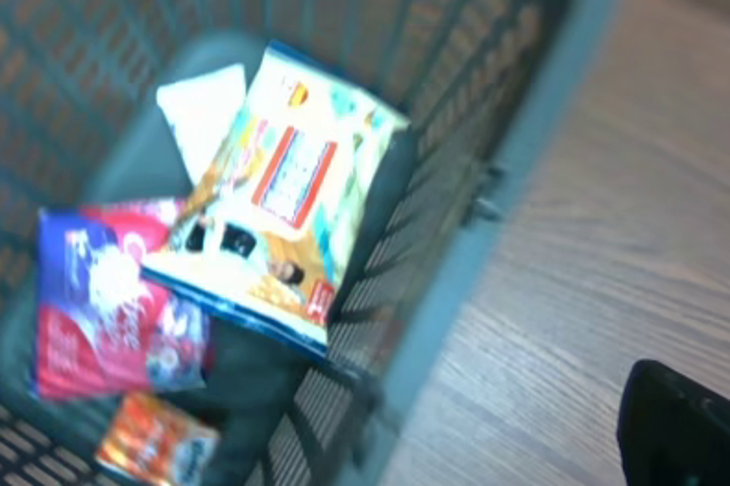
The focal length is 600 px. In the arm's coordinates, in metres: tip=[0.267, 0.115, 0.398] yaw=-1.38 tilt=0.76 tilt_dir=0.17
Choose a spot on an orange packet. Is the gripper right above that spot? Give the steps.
Orange packet: pixel (156, 446)
Going straight down, the gripper lands at: (280, 372)
Error right in the picture ≈ -0.086 m
Error up in the picture ≈ -0.051 m
Picture right, in the arm's axes = (cos(yaw), sin(yaw)) = (cos(-1.38), sin(-1.38)) = (0.190, -0.982)
Picture up, in the arm's axes = (-sin(yaw), cos(yaw)) = (0.982, 0.190)
Move = error right · picture right + error up · picture up = -0.086 · (0.190, -0.982) + (-0.051) · (0.982, 0.190) = (-0.066, 0.075) m
Goal = tip + move = (0.267, 0.115) + (-0.066, 0.075) = (0.201, 0.190) m
Length of the move = √((-0.066)² + 0.075²) = 0.100 m
Lined up (within 0.02 m)? 0.100 ≥ 0.02, so no
